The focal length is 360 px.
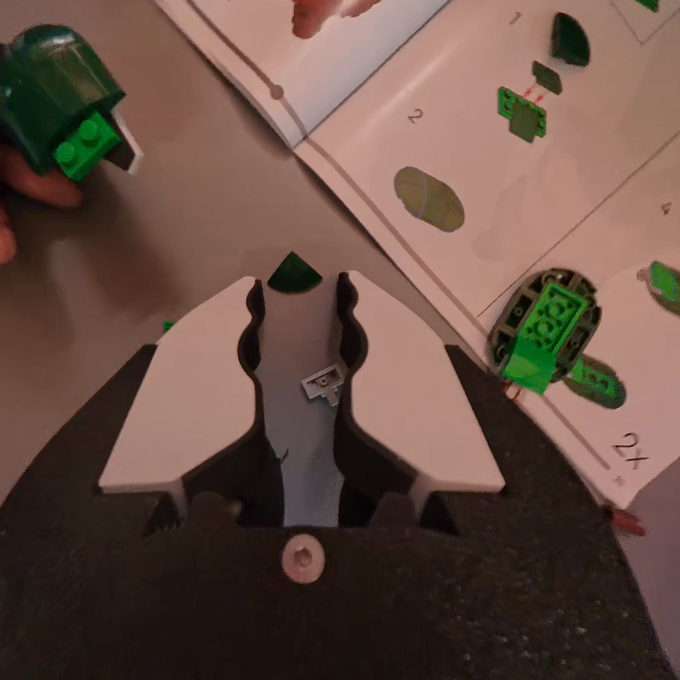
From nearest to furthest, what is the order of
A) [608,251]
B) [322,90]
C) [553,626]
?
[553,626], [322,90], [608,251]

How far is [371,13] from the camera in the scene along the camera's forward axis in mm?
122

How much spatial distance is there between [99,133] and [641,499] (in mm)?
230

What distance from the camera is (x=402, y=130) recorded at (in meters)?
0.138

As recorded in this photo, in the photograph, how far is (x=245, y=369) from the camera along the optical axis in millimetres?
85

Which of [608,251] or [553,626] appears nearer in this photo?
[553,626]

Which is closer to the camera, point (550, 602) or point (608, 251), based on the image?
point (550, 602)

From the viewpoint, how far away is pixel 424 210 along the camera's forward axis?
143 millimetres

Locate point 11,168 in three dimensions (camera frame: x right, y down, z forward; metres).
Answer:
(-0.110, -0.057, 0.105)

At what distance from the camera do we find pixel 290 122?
0.128 metres

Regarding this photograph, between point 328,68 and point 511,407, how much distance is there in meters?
0.128

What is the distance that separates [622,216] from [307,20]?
14.2cm

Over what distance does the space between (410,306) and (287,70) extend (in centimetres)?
9.9

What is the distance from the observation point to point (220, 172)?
0.136 m

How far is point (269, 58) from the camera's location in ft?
0.397

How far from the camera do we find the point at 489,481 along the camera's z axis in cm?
6.8

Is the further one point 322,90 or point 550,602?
point 322,90

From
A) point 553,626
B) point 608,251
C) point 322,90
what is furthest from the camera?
point 608,251

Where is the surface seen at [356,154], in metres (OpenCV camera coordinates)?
(0.005, -0.073, 0.136)

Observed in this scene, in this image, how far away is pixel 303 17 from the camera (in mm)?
120

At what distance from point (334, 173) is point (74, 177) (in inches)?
3.44

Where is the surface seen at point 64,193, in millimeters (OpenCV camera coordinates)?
(-98, -52, 115)

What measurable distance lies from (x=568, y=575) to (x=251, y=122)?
15.7 centimetres
